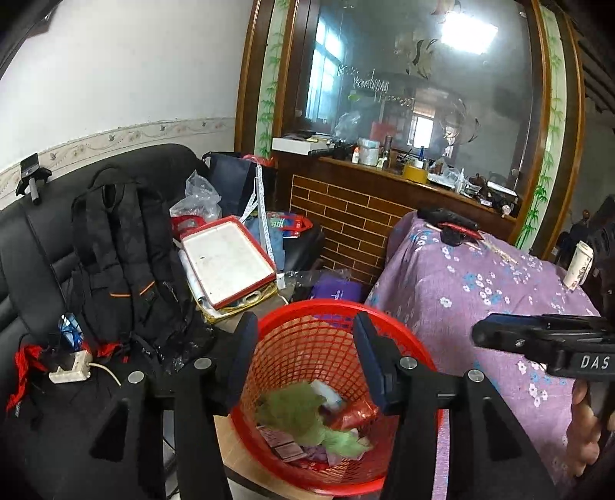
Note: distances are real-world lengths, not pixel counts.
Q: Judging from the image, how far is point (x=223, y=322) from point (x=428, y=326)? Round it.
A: 20 in
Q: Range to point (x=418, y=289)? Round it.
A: 15 in
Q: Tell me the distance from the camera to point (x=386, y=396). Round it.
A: 3 in
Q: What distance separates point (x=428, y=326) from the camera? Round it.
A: 12 in
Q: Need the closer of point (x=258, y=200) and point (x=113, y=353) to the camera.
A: point (x=113, y=353)
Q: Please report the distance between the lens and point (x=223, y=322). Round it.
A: 24 in
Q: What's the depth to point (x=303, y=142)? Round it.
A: 38 in
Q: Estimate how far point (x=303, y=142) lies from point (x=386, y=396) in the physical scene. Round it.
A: 41 in
